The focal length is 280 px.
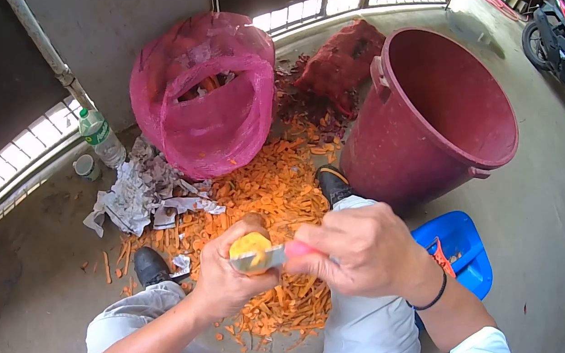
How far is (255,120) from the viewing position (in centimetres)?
73.4

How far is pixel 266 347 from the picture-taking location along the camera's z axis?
762 millimetres

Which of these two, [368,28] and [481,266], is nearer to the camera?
[481,266]

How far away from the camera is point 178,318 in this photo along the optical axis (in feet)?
0.91

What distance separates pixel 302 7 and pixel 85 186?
1.27 metres

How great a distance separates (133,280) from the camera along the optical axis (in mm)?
796

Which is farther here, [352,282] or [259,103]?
[259,103]

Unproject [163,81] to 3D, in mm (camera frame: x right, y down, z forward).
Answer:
(-326, -270, 698)

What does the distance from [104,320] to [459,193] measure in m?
1.29

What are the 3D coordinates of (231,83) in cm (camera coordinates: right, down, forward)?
(-13.4, -25.1, 71.4)

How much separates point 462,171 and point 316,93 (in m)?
0.72

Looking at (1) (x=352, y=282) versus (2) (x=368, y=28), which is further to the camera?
(2) (x=368, y=28)

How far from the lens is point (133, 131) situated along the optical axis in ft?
3.36

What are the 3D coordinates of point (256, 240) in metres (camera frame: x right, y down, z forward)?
(-0.025, 0.063, 0.269)

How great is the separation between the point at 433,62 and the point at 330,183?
1.848ft

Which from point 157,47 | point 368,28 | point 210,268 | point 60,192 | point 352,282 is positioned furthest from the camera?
point 368,28

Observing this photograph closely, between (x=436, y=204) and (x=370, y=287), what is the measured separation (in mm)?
967

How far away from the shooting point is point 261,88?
0.68 meters

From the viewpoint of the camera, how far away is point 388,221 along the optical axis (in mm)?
259

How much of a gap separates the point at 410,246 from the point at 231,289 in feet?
0.62

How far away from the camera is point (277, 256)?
0.27 meters

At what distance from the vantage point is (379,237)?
0.24 m

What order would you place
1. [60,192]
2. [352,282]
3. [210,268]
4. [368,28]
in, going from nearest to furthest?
[352,282]
[210,268]
[60,192]
[368,28]
